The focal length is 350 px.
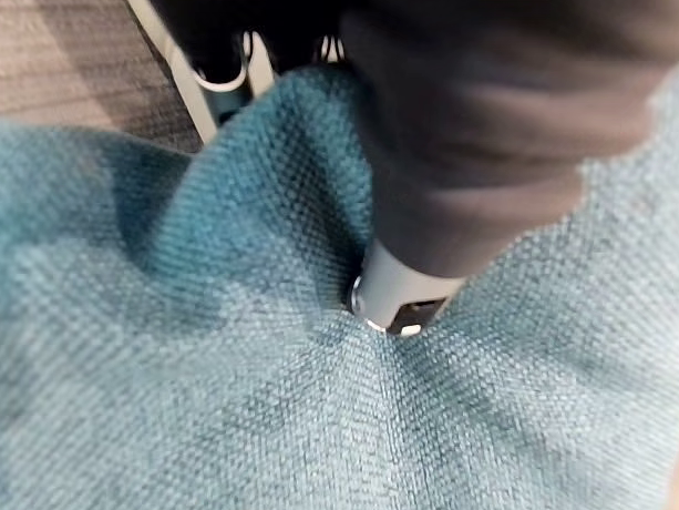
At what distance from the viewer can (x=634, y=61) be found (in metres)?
0.04

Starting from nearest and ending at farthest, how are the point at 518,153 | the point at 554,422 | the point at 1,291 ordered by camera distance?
the point at 518,153 → the point at 1,291 → the point at 554,422

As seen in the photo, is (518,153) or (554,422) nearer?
(518,153)

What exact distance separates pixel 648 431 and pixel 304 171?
13.4 centimetres

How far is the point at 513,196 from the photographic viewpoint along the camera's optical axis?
6.0 centimetres

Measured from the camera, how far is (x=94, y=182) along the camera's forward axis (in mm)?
93

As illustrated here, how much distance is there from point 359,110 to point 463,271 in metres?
0.04

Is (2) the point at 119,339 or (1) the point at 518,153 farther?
(2) the point at 119,339

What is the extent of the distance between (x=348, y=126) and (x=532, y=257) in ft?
0.20

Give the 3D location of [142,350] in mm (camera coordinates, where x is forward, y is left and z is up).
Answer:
(84, 48, -23)

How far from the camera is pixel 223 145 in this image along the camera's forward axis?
8.4cm

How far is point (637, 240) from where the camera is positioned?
0.09 metres

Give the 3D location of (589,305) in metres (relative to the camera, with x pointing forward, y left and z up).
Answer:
(0.094, -0.069, -0.014)

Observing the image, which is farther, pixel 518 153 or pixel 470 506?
pixel 470 506

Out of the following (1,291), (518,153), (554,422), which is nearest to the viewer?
(518,153)

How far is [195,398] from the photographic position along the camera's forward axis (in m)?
0.09

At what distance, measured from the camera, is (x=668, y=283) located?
0.291 ft

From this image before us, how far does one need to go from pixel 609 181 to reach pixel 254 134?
3.31 inches

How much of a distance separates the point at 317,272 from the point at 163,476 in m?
0.07

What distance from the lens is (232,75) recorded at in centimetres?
10.7

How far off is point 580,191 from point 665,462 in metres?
0.11

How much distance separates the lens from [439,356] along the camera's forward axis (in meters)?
0.11

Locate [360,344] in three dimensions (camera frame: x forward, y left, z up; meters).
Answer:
(0.106, -0.007, -0.028)
